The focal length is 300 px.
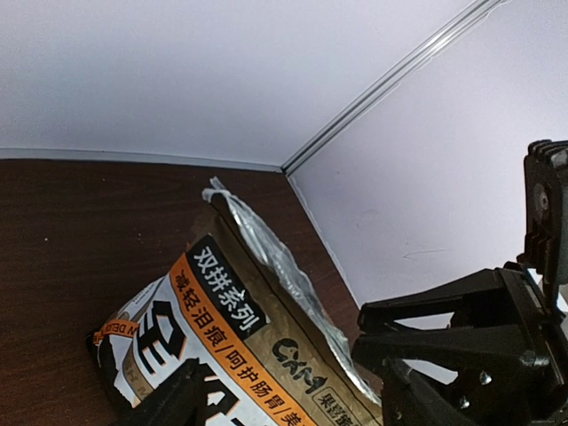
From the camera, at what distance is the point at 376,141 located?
0.73m

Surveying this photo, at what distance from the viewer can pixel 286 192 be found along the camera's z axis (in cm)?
78.2

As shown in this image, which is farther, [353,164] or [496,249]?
[353,164]

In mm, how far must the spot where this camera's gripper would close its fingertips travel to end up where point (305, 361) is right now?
68

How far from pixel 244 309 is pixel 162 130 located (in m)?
0.45

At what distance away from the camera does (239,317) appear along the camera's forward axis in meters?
0.16

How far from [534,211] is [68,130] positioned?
539mm

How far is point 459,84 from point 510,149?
0.20 m

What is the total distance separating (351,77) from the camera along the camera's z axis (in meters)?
0.63

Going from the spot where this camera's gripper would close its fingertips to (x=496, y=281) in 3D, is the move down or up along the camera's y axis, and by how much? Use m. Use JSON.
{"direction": "up", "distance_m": 0.022}

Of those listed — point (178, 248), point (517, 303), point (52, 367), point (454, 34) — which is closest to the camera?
point (517, 303)

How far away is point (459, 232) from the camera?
62.4cm

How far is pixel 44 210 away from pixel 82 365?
0.696 feet

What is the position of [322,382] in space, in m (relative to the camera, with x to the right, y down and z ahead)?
(0.018, 0.093, 0.156)

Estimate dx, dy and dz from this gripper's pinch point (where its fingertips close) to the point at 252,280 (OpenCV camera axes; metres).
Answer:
(-0.022, -0.023, 0.062)

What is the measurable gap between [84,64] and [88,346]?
35.8 centimetres

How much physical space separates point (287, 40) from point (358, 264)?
56.7cm

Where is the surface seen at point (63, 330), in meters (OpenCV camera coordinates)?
(-0.265, 0.126, 0.264)

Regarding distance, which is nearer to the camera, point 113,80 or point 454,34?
point 113,80

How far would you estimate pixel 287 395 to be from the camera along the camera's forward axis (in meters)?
0.16

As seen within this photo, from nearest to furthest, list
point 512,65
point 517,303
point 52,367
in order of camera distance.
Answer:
point 517,303
point 52,367
point 512,65

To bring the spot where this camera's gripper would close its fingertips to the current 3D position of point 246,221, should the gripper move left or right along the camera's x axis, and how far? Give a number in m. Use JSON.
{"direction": "left", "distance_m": 0.023}

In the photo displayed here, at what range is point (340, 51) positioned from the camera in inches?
21.03

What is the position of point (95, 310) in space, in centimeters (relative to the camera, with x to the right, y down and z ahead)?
(-24.3, 10.9, 30.7)

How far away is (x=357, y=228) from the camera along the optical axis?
77.5cm

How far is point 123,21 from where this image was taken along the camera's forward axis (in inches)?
11.00

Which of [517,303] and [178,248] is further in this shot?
[178,248]
